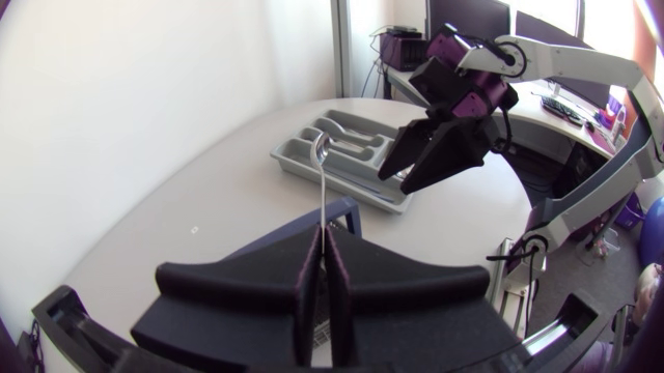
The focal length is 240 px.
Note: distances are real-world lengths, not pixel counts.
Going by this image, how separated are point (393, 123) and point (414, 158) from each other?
0.512m

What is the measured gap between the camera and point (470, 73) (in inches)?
8.90

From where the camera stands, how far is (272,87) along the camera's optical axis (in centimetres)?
92.9

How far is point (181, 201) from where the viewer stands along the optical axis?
56.3cm

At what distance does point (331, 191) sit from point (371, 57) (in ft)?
4.327

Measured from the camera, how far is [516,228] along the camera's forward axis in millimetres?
396

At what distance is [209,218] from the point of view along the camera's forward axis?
0.514 metres

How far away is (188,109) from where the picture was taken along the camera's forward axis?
650 mm

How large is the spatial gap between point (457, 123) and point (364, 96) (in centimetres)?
139.1

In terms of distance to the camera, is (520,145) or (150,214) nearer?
(150,214)

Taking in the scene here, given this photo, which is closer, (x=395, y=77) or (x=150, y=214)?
(x=150, y=214)

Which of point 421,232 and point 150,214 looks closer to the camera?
point 421,232

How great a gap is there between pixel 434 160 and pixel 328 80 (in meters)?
1.149

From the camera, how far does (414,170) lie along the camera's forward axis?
20.7 cm

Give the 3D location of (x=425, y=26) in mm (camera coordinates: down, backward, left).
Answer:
(-692, -905, -502)

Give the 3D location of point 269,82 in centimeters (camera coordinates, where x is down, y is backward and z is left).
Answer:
(-35.7, -90.4, 21.7)

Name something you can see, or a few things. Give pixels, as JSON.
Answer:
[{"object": "spoon", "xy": [324, 192]}, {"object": "organizer", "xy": [353, 155]}]

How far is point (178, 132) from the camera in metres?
0.645
